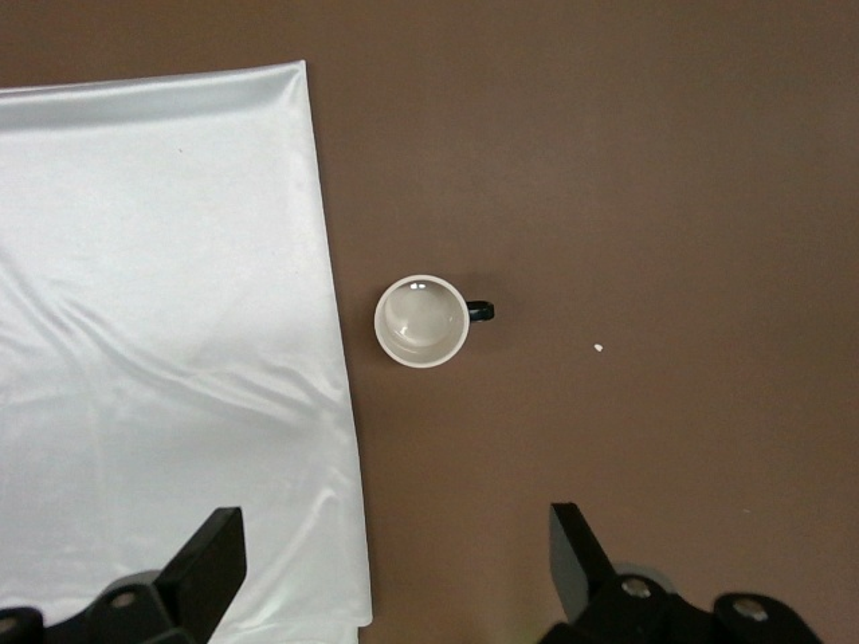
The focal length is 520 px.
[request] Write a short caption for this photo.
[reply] Mug beside a folded cloth
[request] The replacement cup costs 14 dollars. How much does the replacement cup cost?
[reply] 14 dollars
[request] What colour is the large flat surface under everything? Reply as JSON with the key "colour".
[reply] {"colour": "brown"}
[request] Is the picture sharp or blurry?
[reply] The picture is fairly sharp, with clear edges on most things.
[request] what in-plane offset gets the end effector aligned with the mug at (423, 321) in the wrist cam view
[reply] 4 mm right / 11 mm up
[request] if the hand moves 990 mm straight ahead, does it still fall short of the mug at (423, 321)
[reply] No
